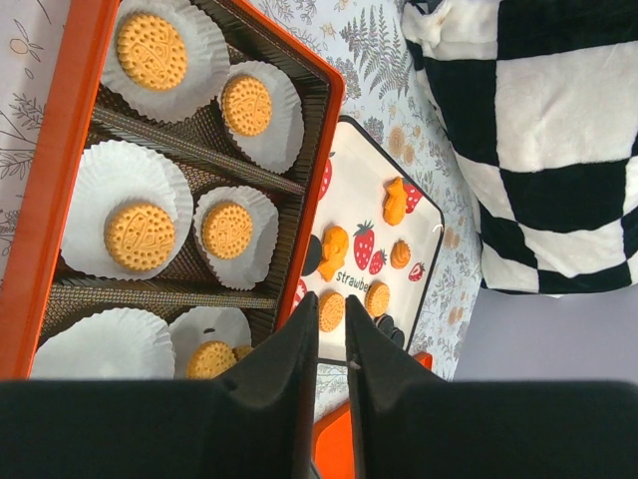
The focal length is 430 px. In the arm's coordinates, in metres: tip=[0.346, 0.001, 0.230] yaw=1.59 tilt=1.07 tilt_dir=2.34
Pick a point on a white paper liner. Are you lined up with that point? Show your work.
White paper liner: pixel (167, 105)
Where the gripper would land if it went straight down: (73, 226)
Offset right in the image: about 0.071 m
Offset up in the image: about 0.079 m
Image right, in the arm's axes = (cos(yaw), sin(yaw)) = (cos(1.59), sin(1.59)) = (-0.019, 1.000)
Image up, in the arm's axes = (-sin(yaw), cos(yaw)) = (-1.000, -0.019)
Move = offset right * image right + offset up * image up = 0.071 * (-0.019, 1.000) + 0.079 * (-1.000, -0.019) = (-0.080, 0.069) m
Goal = tip + move = (0.346, 0.001) + (-0.080, 0.069) = (0.266, 0.070) m
Distance to move = sqrt((-0.080)^2 + 0.069^2) = 0.106 m
Lined up (within 0.02 m)? 0.106 >= 0.02, so no
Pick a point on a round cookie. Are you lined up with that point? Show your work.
Round cookie: pixel (139, 232)
Where the gripper would land if it went straight down: (73, 226)
Offset right in the image: about 0.039 m
Offset up in the image: about -0.009 m
Image right, in the arm's axes = (cos(yaw), sin(yaw)) = (cos(1.59), sin(1.59)) = (-0.019, 1.000)
Image up, in the arm's axes = (-sin(yaw), cos(yaw)) = (-1.000, -0.019)
Move = offset right * image right + offset up * image up = 0.039 * (-0.019, 1.000) + (-0.009) * (-1.000, -0.019) = (0.008, 0.039) m
Goal = tip + move = (0.346, 0.001) + (0.008, 0.039) = (0.354, 0.040) m
Distance to move = sqrt(0.008^2 + 0.039^2) = 0.040 m
Lined up (within 0.02 m)? 0.040 >= 0.02, so no
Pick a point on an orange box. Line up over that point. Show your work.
Orange box: pixel (258, 40)
Where the gripper would land if it went straight down: (73, 226)
Offset right in the image: about 0.138 m
Offset up in the image: about 0.130 m
Image right, in the arm's axes = (cos(yaw), sin(yaw)) = (cos(1.59), sin(1.59)) = (-0.019, 1.000)
Image up, in the arm's axes = (-sin(yaw), cos(yaw)) = (-1.000, -0.019)
Move = offset right * image right + offset up * image up = 0.138 * (-0.019, 1.000) + 0.130 * (-1.000, -0.019) = (-0.133, 0.136) m
Goal = tip + move = (0.346, 0.001) + (-0.133, 0.136) = (0.213, 0.137) m
Distance to move = sqrt((-0.133)^2 + 0.136^2) = 0.190 m
Lined up to begin with (within 0.02 m)? 0.190 >= 0.02, so no
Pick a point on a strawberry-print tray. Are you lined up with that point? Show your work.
Strawberry-print tray: pixel (362, 169)
Where the gripper would land if it went straight down: (73, 226)
Offset right in the image: about 0.329 m
Offset up in the image: about 0.021 m
Image right, in the arm's axes = (cos(yaw), sin(yaw)) = (cos(1.59), sin(1.59)) = (-0.019, 1.000)
Image up, in the arm's axes = (-sin(yaw), cos(yaw)) = (-1.000, -0.019)
Move = offset right * image right + offset up * image up = 0.329 * (-0.019, 1.000) + 0.021 * (-1.000, -0.019) = (-0.027, 0.329) m
Goal = tip + move = (0.346, 0.001) + (-0.027, 0.329) = (0.319, 0.330) m
Distance to move = sqrt((-0.027)^2 + 0.329^2) = 0.330 m
Lined up (within 0.02 m)? 0.330 >= 0.02, so no
